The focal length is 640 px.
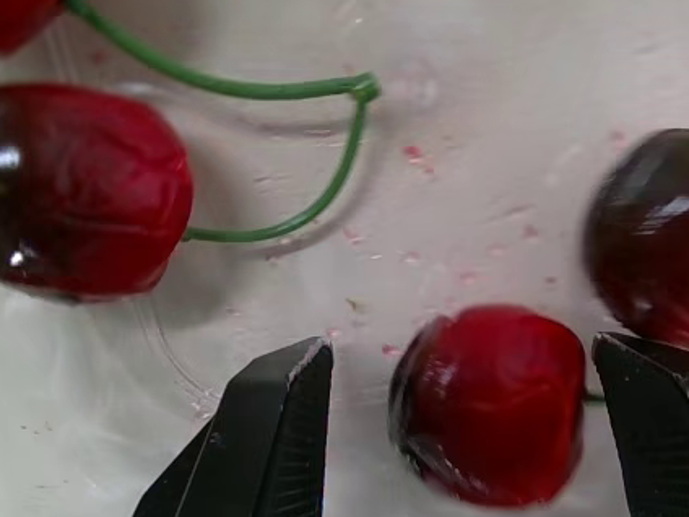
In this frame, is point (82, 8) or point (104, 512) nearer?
point (82, 8)

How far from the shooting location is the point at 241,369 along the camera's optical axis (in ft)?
0.332

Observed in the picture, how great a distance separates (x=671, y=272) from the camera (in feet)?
0.271

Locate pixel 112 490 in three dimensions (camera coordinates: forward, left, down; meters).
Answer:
(0.121, 0.043, 0.043)

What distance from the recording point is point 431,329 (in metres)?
0.101

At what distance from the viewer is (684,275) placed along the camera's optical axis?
81mm

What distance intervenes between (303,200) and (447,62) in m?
0.031

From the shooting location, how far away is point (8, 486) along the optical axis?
4.81 inches

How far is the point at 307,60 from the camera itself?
9.8 centimetres

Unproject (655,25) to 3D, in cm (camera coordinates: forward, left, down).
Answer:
(9.2, -4.6, -3.4)

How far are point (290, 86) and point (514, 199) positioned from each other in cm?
3.8

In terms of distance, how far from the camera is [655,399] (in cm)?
8.2

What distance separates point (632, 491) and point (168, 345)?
0.080 m

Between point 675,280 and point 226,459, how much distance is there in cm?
6.2

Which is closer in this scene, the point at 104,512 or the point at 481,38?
the point at 481,38

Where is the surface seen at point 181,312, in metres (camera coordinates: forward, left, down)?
(0.110, 0.027, 0.009)

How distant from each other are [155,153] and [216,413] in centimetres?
3.8

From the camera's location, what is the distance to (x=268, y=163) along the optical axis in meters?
0.102

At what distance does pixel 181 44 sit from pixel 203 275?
35 mm

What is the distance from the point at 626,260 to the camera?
9.0 centimetres
